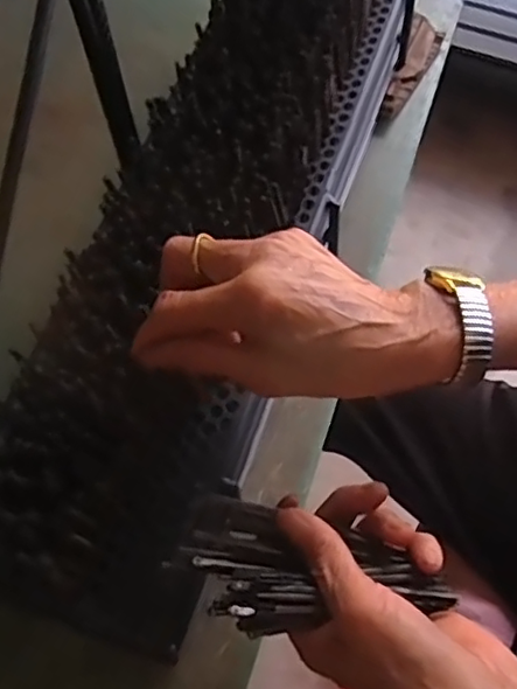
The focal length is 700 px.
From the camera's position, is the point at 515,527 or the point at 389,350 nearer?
the point at 389,350

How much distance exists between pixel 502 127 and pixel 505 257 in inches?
16.77

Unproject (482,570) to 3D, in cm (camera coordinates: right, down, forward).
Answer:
(17.8, 18.0, 55.4)

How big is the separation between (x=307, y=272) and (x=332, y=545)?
0.417 feet

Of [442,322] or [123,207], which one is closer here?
[442,322]

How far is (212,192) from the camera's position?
43.8cm

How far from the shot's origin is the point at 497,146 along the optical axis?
1596mm

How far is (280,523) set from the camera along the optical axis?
34.7cm

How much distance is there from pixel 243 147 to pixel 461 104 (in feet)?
4.176

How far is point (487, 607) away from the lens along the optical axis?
0.543 m

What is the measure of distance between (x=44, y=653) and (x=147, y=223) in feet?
0.882

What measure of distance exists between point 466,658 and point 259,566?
101 millimetres

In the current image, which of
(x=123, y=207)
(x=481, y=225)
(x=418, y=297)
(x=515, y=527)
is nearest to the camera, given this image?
(x=418, y=297)

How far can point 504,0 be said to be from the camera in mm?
1374

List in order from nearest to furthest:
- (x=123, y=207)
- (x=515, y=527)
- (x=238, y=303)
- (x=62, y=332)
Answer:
(x=238, y=303) < (x=62, y=332) < (x=123, y=207) < (x=515, y=527)

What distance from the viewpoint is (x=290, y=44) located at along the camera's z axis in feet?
1.648

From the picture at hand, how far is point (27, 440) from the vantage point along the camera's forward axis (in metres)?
0.371

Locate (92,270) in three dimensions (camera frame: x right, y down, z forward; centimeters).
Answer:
(-9.9, -4.4, 41.9)

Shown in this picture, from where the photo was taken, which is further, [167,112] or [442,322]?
[167,112]

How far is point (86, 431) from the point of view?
376 millimetres

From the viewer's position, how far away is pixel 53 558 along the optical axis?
346 mm

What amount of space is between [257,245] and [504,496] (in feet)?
1.115

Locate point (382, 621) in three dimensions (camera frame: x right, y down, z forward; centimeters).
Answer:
(5.3, 11.9, 29.7)
